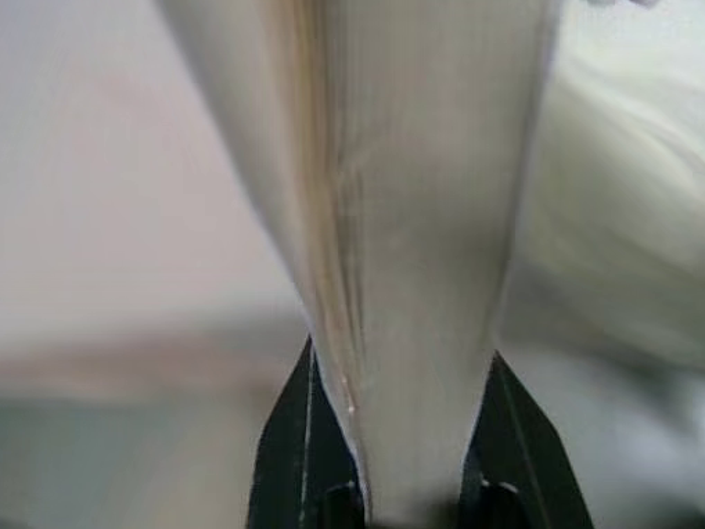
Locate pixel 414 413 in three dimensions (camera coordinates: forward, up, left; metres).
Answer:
(0.073, -0.019, -0.008)

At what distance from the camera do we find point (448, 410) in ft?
0.24

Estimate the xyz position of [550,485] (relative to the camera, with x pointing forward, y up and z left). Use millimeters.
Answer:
(70, -27, -24)

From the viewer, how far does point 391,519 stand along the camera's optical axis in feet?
0.24

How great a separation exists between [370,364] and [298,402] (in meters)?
0.01

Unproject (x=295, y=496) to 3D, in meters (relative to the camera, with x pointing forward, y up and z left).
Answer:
(0.066, -0.027, 0.007)

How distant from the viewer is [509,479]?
6.9 centimetres

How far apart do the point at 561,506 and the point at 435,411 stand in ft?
0.06

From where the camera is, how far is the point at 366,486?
75 mm

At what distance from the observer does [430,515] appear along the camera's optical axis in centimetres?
7.3

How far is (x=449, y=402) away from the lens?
0.07m

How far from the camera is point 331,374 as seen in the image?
7.0 centimetres

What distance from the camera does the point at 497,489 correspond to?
6.9 cm

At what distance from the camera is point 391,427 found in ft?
0.24
